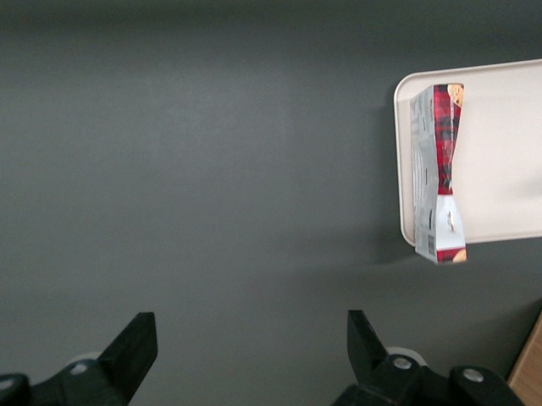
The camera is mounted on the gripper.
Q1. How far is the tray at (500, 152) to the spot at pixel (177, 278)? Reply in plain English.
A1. Just about 21.5 inches.

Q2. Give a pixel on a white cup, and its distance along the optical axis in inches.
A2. I can't tell, because I don't see any white cup.

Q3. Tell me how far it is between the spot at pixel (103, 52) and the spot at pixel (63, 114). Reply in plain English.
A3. My estimate is 4.5 inches.

